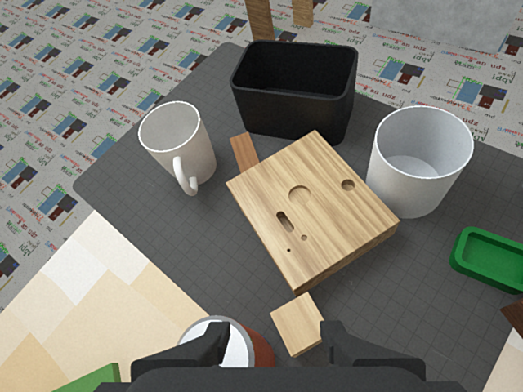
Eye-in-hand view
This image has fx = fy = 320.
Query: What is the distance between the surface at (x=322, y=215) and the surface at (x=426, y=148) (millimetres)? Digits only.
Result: 161
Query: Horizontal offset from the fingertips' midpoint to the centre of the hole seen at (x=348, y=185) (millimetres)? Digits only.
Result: 188
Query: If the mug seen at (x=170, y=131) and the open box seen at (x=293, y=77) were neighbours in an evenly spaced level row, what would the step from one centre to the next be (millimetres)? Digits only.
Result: 177
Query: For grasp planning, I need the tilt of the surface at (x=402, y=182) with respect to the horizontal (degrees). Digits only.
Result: 90
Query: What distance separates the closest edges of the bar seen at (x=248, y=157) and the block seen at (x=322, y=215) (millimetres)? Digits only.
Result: 5
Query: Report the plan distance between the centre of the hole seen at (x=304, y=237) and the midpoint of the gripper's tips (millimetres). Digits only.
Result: 113
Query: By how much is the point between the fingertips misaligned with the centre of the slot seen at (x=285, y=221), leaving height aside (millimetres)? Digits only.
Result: 135
